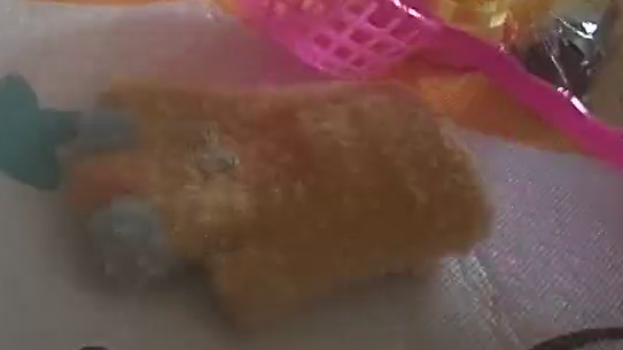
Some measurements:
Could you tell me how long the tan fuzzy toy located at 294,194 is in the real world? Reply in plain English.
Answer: Looks like 9.2 centimetres.
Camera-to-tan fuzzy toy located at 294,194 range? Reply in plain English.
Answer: Approximately 18.7 centimetres.
